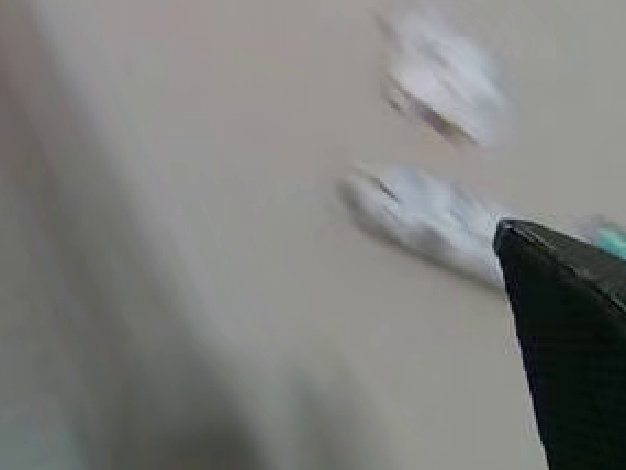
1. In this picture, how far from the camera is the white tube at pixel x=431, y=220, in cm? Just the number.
26.1
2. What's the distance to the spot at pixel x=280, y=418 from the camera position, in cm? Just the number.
23.5
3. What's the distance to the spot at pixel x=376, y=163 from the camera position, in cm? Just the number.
28.0
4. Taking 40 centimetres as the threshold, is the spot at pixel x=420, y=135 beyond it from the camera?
no
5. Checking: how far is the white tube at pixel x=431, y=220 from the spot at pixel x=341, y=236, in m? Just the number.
0.026
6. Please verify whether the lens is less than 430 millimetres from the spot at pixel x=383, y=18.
yes
